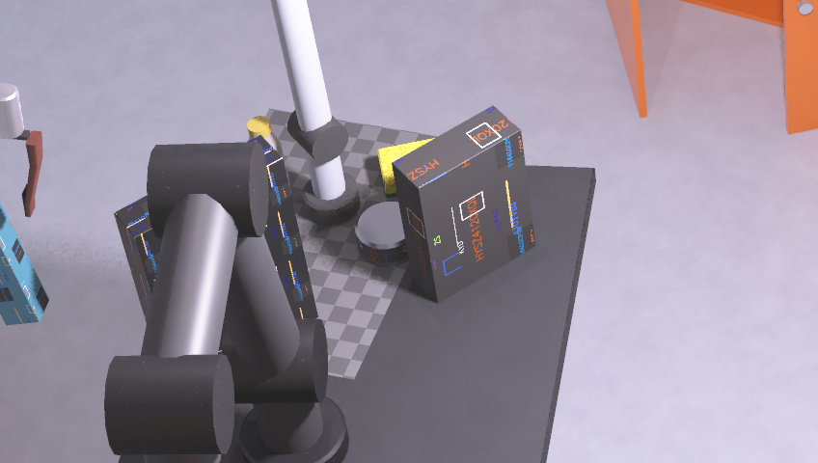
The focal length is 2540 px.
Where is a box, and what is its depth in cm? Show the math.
Position in the image: (465, 204)
Opposite edges: (405, 238), (525, 170)
Size in pixels = sqrt((525 - 405)^2 + (238 - 170)^2) = 138 px
Physical size ≈ 17.1 cm
Depth = focal length * physical size / size in pixels = 2540 * 17.1 / 138 = 314.7 cm
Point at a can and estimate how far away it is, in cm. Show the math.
Position in the image: (381, 233)
Opposite edges: (357, 237), (403, 229)
Size in pixels = sqrt((403 - 357)^2 + (237 - 229)^2) = 47 px
Physical size ≈ 6.0 cm
Depth = focal length * physical size / size in pixels = 2540 * 6.0 / 47 = 324.3 cm
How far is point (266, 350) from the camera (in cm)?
286.8
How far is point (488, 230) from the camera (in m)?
3.19
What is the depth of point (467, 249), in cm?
318.7
